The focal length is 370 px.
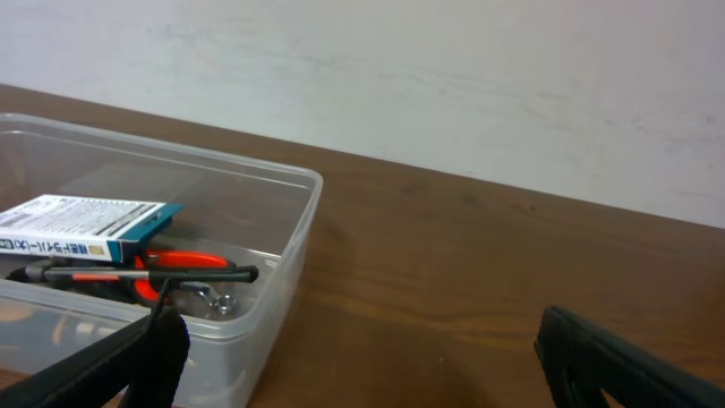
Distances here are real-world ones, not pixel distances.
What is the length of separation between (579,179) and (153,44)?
69.4 centimetres

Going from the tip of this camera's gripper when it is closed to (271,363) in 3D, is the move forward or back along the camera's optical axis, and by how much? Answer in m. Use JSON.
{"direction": "forward", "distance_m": 0.178}

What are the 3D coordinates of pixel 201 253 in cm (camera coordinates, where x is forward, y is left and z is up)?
(36.3, 15.6, -5.0)

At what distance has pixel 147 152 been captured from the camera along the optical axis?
339 mm

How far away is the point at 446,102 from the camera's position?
53.4 cm

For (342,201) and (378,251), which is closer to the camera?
(378,251)

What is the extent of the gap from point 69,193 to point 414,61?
0.437 meters

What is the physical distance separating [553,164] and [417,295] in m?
0.354

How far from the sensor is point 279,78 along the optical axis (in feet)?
1.817

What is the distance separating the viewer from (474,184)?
0.599 metres

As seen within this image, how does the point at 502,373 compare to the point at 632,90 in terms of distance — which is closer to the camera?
the point at 502,373

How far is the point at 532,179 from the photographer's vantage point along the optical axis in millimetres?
585

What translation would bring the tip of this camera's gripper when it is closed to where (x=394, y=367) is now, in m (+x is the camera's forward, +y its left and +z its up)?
(0.190, -0.028, -0.094)

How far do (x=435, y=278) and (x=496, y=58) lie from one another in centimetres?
31.3

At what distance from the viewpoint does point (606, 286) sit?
0.414m

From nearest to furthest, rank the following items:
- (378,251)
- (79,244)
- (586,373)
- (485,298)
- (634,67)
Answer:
(586,373), (79,244), (485,298), (378,251), (634,67)

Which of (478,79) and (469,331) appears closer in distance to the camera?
(469,331)

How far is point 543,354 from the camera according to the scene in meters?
0.094

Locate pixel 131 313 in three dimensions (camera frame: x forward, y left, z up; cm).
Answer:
(18.6, 11.6, -5.7)

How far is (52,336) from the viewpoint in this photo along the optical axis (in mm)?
219

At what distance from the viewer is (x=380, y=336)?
31.0 cm

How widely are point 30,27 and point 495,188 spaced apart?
788 mm

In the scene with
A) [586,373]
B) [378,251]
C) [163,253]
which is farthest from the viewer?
[378,251]

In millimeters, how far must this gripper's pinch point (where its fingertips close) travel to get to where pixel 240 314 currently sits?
237

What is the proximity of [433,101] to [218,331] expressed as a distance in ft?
1.470

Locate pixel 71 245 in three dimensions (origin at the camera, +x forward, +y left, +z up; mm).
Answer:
(282, 222, -33)

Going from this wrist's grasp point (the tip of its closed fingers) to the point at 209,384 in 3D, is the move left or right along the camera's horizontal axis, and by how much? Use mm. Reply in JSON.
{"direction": "left", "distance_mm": 88}
